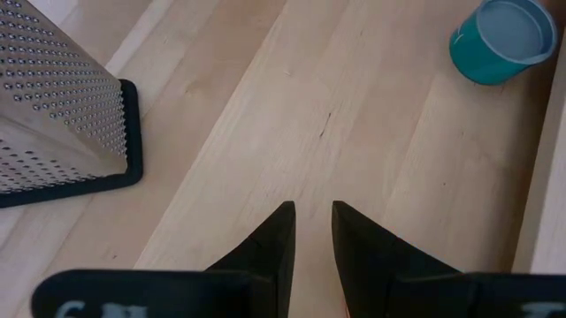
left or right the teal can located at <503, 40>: right
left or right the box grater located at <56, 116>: left
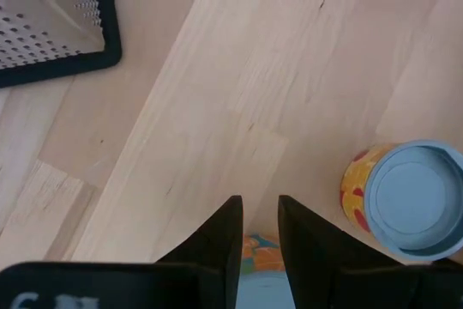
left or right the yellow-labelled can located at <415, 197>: right
